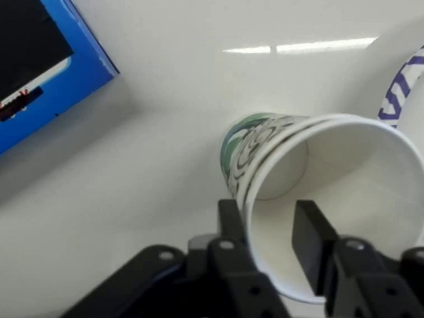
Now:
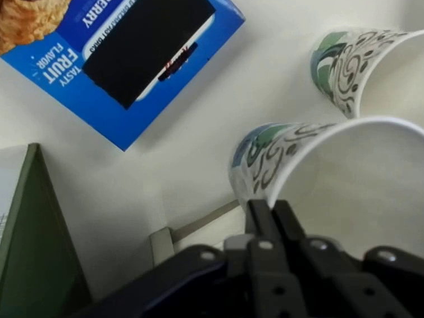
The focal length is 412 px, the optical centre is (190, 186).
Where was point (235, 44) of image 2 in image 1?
[117, 110]
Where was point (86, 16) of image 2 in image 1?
out of view
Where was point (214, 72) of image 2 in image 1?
[84, 140]
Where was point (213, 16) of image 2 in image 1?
[68, 59]
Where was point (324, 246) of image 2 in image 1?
on the gripper
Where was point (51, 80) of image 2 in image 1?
out of view
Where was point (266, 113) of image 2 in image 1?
[149, 208]
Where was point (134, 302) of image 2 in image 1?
on the gripper
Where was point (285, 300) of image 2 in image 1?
on the gripper
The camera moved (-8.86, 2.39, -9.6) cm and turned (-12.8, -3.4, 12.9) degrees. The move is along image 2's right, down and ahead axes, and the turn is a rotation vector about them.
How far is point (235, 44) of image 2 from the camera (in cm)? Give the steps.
In image 1: (117, 110)
Lens distortion: small
With the camera's turn undone = (117, 110) rotated by (12.8, 3.4, -12.9) degrees = (111, 28)
Disparity in x = 111 - 235 = -124 px
Pixels from centre = 111 - 190 = -79 px
Depth = (focal length · move right - pixels from centre · move ahead) / disparity = (412 · (-8.86) - (-79) · (-9.6)) / (-124) = (-3650.32 - 758.4) / (-124) = -4408.72 / (-124) = 35.6 cm
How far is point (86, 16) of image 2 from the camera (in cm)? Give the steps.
In image 1: out of view, so can't triangulate
Depth ≈ 28.8 cm
